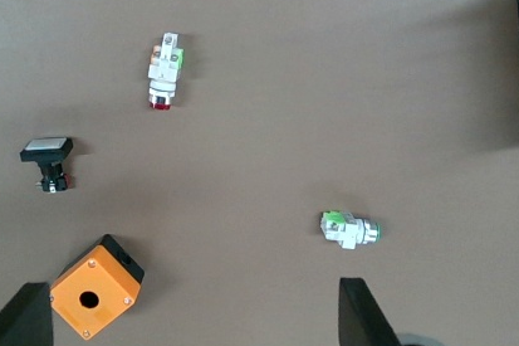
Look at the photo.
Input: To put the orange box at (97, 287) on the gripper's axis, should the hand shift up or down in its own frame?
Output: down
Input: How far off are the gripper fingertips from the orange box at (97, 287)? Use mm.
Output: about 408 millimetres
